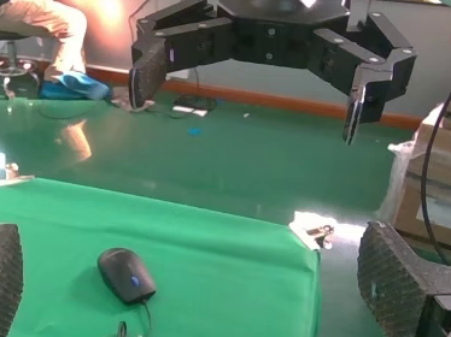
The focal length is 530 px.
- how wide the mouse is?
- Around 6.0cm, I'd say.
